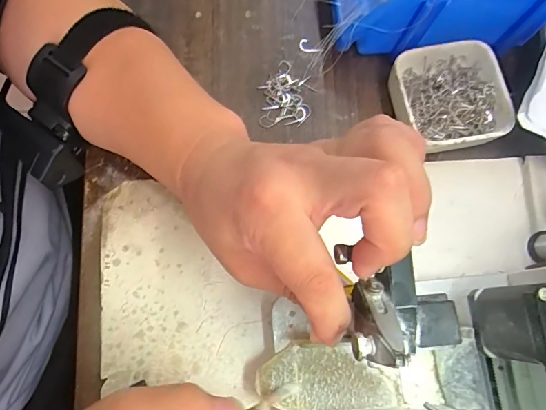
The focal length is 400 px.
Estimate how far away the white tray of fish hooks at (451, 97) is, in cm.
32.1
